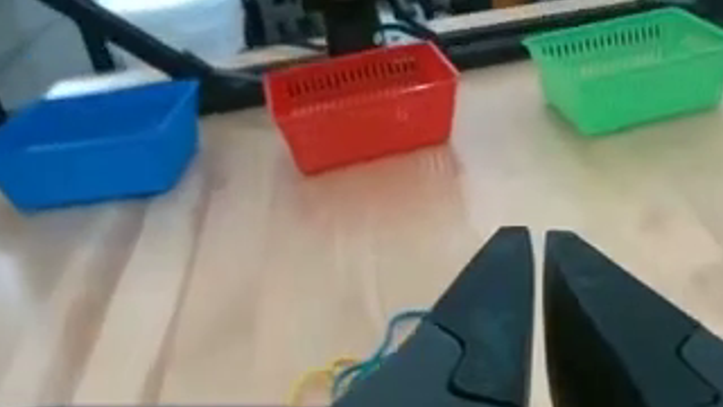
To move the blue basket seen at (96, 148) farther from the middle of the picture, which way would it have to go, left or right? Left
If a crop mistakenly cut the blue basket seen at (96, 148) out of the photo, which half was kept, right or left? Right
